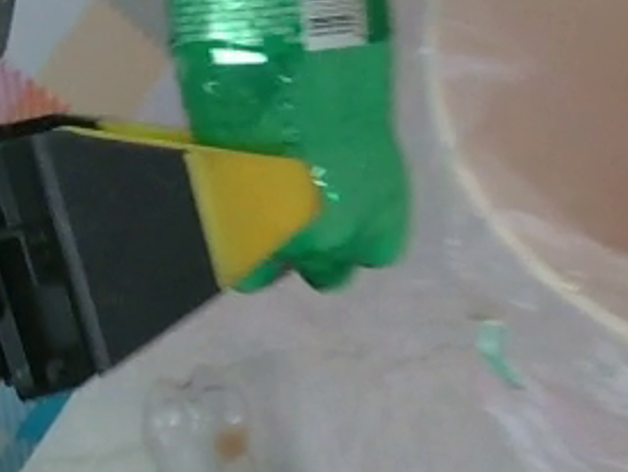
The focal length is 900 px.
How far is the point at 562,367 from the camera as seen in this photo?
0.575 feet

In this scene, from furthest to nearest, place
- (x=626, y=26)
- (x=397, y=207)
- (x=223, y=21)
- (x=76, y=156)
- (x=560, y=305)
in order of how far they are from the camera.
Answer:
(x=626, y=26)
(x=397, y=207)
(x=223, y=21)
(x=76, y=156)
(x=560, y=305)

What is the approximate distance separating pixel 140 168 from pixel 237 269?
0.108 feet

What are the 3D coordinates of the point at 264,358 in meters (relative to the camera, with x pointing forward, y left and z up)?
(0.644, 0.034, -0.087)

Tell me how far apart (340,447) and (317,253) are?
341mm

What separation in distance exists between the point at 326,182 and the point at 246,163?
29 mm

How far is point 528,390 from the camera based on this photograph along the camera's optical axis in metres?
0.19

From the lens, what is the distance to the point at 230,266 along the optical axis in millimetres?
219

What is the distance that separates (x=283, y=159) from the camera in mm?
231

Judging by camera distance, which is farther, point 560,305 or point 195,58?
point 195,58

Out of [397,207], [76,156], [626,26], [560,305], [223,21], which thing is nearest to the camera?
[560,305]

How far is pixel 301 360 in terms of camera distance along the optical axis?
24.52 inches

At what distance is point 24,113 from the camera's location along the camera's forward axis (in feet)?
2.37

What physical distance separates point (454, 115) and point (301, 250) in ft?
0.19

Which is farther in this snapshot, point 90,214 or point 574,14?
point 574,14

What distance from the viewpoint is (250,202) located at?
22.3cm

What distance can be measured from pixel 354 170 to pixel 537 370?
3.36 inches

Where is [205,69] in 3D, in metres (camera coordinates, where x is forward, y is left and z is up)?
(0.238, 0.028, 0.044)

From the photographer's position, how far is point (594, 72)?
0.893ft

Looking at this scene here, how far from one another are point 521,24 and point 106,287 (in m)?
0.13

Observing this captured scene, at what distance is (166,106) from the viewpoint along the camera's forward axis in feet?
2.61

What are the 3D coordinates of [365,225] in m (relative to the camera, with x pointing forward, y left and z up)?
(0.254, -0.015, 0.003)
